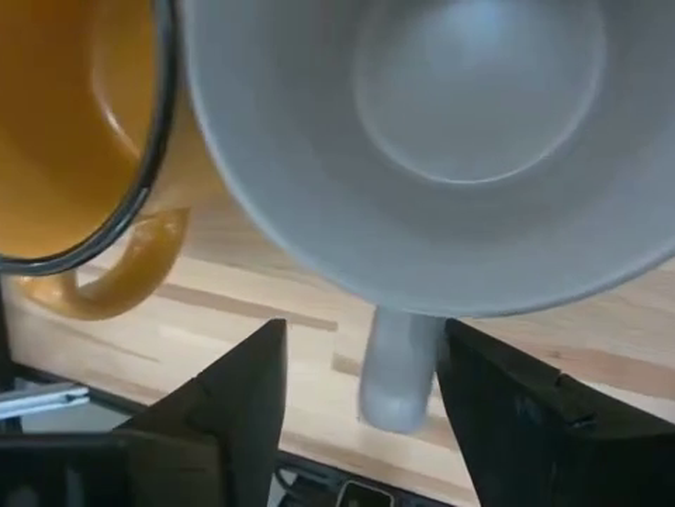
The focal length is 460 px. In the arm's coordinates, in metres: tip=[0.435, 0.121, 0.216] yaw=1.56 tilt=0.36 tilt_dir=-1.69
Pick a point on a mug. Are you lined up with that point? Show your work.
Mug: at (28, 110)
Where the gripper would land: (360, 333)
Gap right in the image ~ -0.129 m
Gap up in the image ~ 0.050 m
Image right, in the arm's axes = (cos(yaw), sin(yaw)) = (cos(1.56), sin(1.56)) = (0.011, 1.000)
Image up, in the arm's axes = (-sin(yaw), cos(yaw)) = (-1.000, 0.011)
Move = gap right * image right + gap up * image up = -0.129 * (0.011, 1.000) + 0.050 * (-1.000, 0.011) = (-0.051, -0.128) m
Goal = tip + move = (0.435, 0.121) + (-0.051, -0.128) = (0.384, -0.007) m
Length of the move = sqrt((-0.051)**2 + (-0.128)**2) = 0.138 m
Lined up (within 0.02 m)? 0.138 >= 0.02, so no
